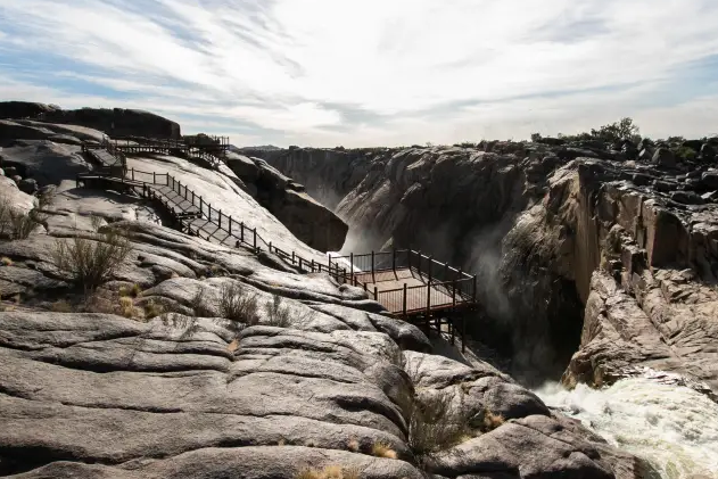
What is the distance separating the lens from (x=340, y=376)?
275 inches

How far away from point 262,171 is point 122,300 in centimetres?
3055

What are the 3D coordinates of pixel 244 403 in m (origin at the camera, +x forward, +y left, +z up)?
(5.85, 1.30, -1.87)

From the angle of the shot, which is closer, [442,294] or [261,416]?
[261,416]

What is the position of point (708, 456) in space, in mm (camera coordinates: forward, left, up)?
(11161, -8111, -5030)

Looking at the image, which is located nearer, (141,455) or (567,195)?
(141,455)

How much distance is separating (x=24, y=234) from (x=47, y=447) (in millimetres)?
6912

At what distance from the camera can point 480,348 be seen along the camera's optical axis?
3496 cm

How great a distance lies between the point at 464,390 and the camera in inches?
310

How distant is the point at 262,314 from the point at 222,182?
21339mm

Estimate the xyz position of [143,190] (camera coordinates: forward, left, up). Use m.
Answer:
(22.06, 9.28, 2.17)

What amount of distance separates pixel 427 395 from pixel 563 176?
28539mm

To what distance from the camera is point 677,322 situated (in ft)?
55.0

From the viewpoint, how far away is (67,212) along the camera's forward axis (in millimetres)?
14578

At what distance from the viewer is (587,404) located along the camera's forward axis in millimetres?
14981

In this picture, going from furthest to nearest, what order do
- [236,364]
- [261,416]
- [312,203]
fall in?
1. [312,203]
2. [236,364]
3. [261,416]

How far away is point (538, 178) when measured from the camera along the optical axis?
38627 millimetres

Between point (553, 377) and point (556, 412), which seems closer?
point (556, 412)

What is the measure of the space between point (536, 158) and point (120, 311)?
125 feet

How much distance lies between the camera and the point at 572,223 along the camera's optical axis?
29487 millimetres

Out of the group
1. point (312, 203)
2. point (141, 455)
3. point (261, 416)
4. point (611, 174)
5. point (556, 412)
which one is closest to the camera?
point (141, 455)

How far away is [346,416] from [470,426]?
212 cm

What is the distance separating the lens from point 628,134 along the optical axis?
205 ft
